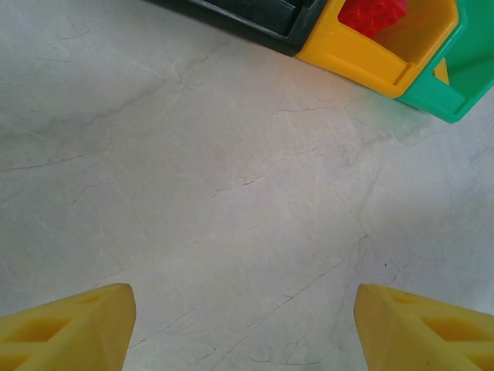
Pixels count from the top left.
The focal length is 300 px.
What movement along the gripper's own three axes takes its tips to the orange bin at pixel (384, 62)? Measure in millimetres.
107 mm right, 57 mm up and 177 mm forward
